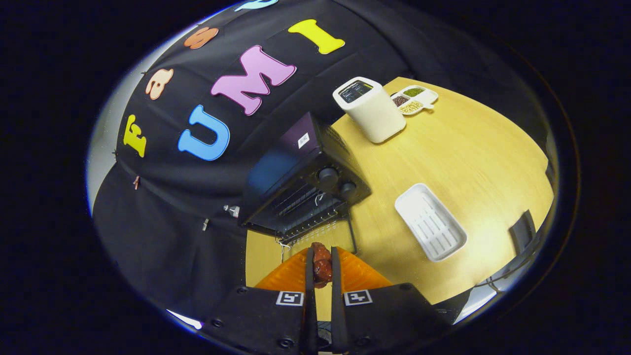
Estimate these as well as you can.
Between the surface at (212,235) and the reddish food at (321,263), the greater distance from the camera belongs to the surface at (212,235).
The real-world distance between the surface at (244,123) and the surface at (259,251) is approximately 0.716 metres.
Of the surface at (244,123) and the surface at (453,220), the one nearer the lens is the surface at (453,220).
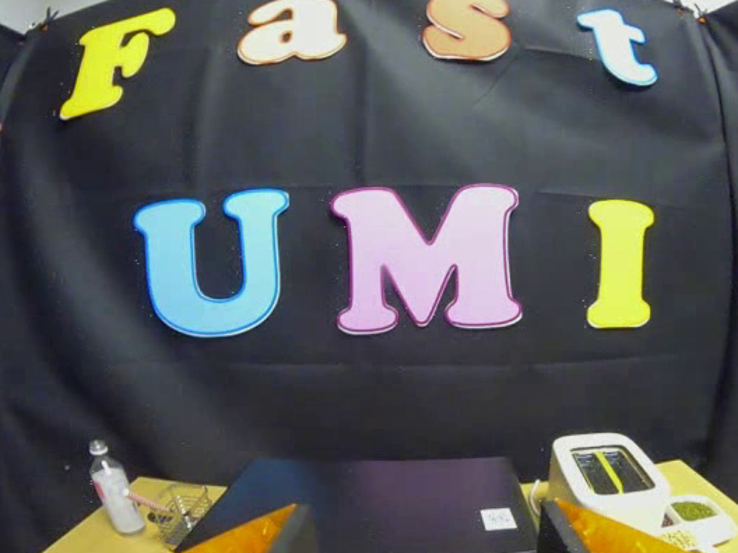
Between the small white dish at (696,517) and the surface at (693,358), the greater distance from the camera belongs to the surface at (693,358).
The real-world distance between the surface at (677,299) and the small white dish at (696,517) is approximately 0.646 metres.
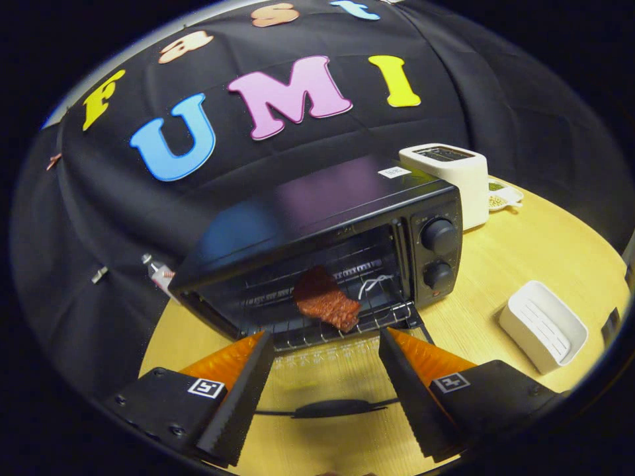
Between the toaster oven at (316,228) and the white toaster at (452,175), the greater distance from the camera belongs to the white toaster.
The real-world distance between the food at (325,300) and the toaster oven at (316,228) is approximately 0.102 metres.
